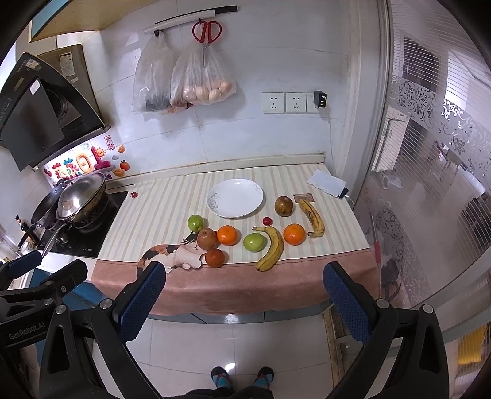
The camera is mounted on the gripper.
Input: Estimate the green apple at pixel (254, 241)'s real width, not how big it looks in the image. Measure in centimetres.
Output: 5.9 cm
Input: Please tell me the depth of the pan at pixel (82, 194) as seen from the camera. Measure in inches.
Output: 23.1 in
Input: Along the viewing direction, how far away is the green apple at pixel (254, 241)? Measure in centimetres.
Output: 52.0 cm
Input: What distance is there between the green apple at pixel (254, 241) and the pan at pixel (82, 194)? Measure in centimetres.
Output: 73.2 cm
